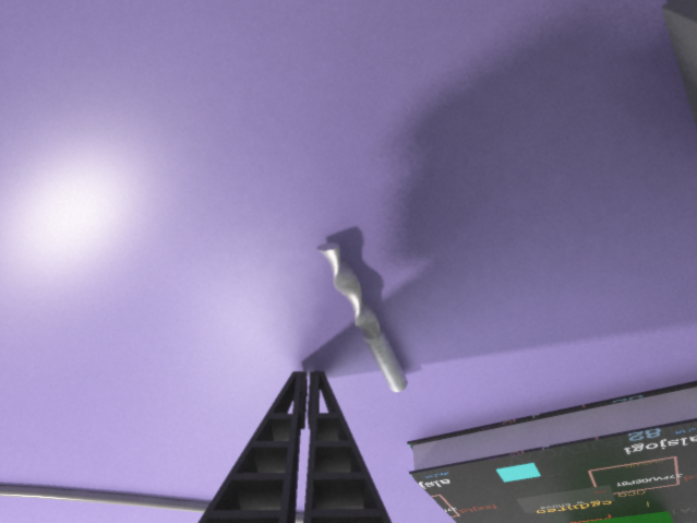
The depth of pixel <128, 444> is 182mm.
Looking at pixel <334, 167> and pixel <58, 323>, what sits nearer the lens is pixel <334, 167>.
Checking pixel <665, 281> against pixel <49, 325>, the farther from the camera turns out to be pixel <49, 325>.
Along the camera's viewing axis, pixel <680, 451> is 142mm out.
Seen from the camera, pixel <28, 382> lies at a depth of 153mm.
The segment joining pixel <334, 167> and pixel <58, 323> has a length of 100mm.
